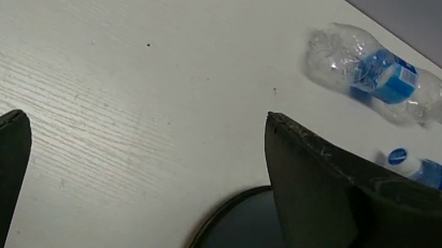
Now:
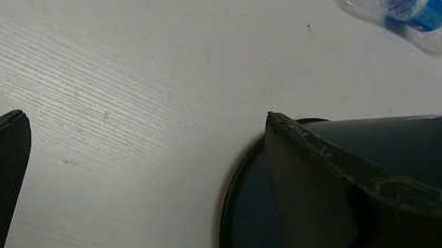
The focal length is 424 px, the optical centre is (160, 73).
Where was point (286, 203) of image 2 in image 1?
on the gripper
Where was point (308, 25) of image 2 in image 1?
[273, 92]
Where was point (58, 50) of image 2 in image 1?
hidden
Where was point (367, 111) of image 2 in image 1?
hidden
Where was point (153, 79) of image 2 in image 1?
[112, 146]
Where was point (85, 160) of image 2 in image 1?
[35, 228]
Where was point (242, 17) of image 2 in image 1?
[207, 84]
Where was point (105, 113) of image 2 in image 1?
[60, 179]
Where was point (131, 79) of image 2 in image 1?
[89, 145]
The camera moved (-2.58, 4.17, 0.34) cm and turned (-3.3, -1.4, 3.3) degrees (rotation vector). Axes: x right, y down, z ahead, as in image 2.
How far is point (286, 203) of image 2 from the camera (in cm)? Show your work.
Match in image 1: it moves with the camera, so can't triangulate
Estimated depth ~ 12.3 cm
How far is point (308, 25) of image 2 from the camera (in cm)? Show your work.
Match in image 1: (273, 92)
Lens distortion: small
Without the rotation = (273, 92) rotated by (3.3, 1.4, -3.3) degrees = (284, 61)
Parallax in y = 61 - 25 = 36 px
Pixels from centre = 61 - 73 = -12 px
Depth = (focal length * move down - pixels from centre * move ahead) / parallax = (424 * 4.17 - (-12) * 0.34) / 36 = (1768.08 - (-4.08)) / 36 = 1772.16 / 36 = 49.2 cm
